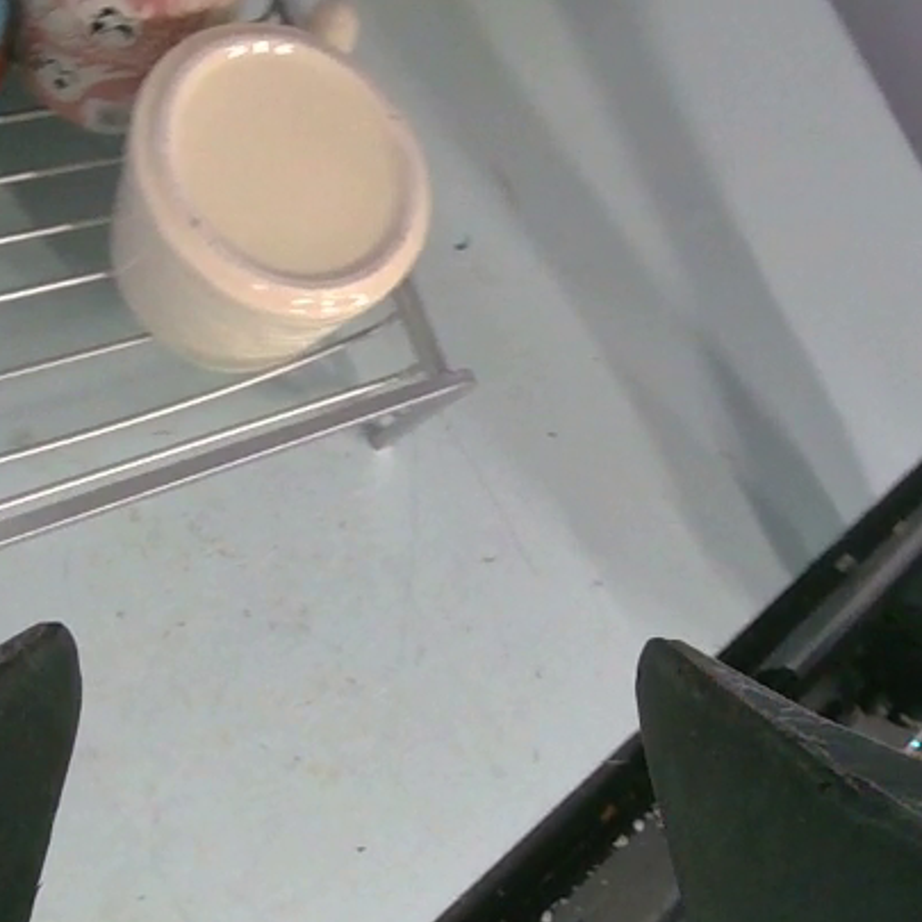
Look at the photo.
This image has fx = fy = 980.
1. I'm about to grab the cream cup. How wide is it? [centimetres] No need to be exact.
11 cm.
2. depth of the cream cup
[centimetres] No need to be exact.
31 cm.
